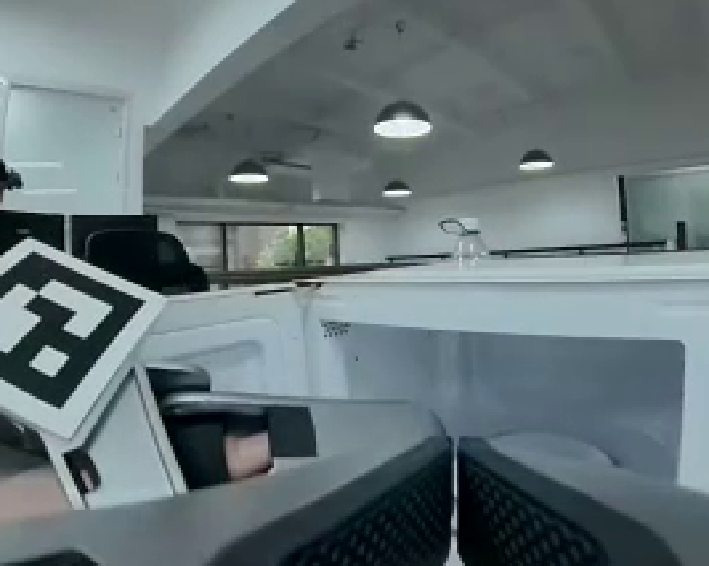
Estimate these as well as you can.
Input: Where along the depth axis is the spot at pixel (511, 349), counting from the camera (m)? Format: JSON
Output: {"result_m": 0.49}
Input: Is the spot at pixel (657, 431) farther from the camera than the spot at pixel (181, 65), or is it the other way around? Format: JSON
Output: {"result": "spot at pixel (181, 65)"}
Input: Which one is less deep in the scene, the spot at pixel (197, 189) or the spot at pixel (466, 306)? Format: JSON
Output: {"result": "spot at pixel (466, 306)"}
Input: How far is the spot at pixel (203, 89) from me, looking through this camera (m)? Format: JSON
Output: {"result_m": 2.41}
